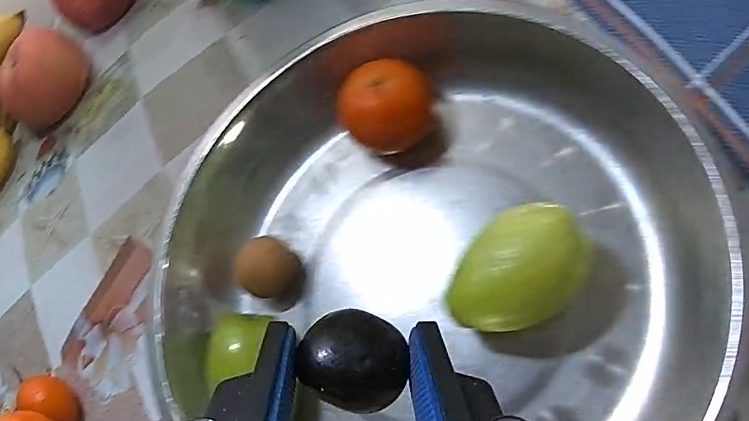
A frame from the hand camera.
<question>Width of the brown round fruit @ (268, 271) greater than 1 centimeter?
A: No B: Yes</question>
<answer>B: Yes</answer>
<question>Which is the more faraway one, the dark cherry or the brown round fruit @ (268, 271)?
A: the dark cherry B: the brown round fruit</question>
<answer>B: the brown round fruit</answer>
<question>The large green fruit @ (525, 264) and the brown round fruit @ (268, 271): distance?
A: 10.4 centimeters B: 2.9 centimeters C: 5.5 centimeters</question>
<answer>A: 10.4 centimeters</answer>
